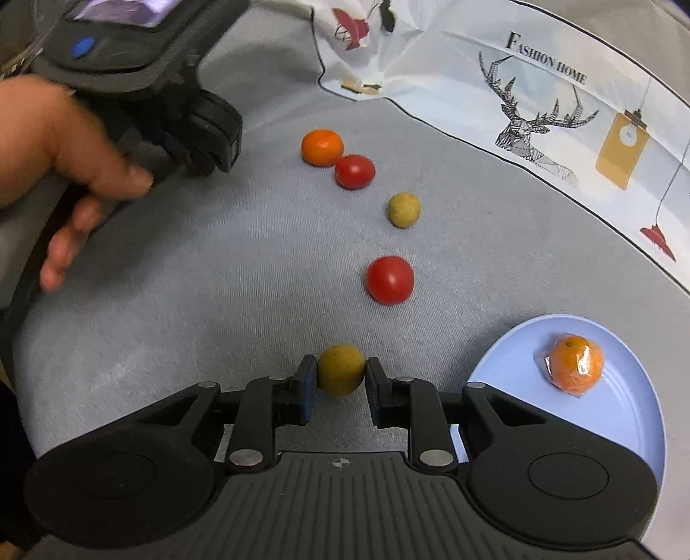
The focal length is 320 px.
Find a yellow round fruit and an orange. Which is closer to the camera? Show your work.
Yellow round fruit: at (341, 364), depth ≈ 13.6 cm
Orange: at (322, 146), depth ≈ 26.7 cm
Depths: 13.6 < 26.7
Closer: yellow round fruit
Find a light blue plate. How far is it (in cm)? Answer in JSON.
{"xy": [602, 409], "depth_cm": 16.9}
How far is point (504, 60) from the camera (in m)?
0.334
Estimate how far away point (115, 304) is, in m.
0.196
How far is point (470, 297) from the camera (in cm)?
22.3
